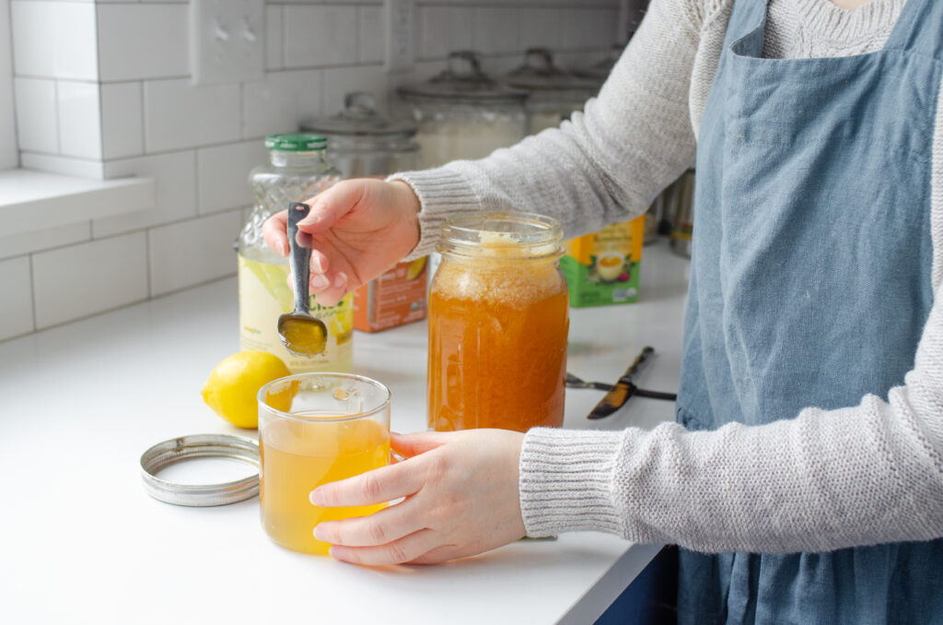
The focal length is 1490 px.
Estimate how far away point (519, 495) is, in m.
0.977
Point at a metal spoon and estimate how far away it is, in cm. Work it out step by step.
Location: (301, 319)
Endpoints: (296, 202), (305, 355)
Span in the image = sqrt((305 - 296)^2 + (355 - 202)^2) = 153 px
Actual span: about 11.6 cm
Depth = focal length * actual span / span in the image = 1490 * 11.6 / 153 = 113.0 cm
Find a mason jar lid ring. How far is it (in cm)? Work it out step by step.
Location: (200, 451)
Endpoints: (141, 473), (260, 465)
Span in the image = sqrt((260 - 141)^2 + (473 - 465)^2) = 119 px
Actual span: about 8.8 cm
Depth = focal length * actual span / span in the image = 1490 * 8.8 / 119 = 110.2 cm
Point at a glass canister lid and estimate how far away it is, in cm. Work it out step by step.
Location: (464, 84)
Endpoints: (400, 87), (526, 92)
Span in the image = sqrt((526 - 400)^2 + (92 - 87)^2) = 126 px
Actual span: about 15.7 cm
Depth = focal length * actual span / span in the image = 1490 * 15.7 / 126 = 185.7 cm
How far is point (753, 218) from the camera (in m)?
1.040
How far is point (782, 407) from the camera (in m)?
1.027
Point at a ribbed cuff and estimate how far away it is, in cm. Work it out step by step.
Location: (568, 481)
Endpoints: (568, 531), (570, 430)
Span in the image = sqrt((570 - 568)^2 + (531 - 430)^2) = 101 px
Actual span: about 6.6 cm
Depth = focal length * actual span / span in the image = 1490 * 6.6 / 101 = 97.4 cm
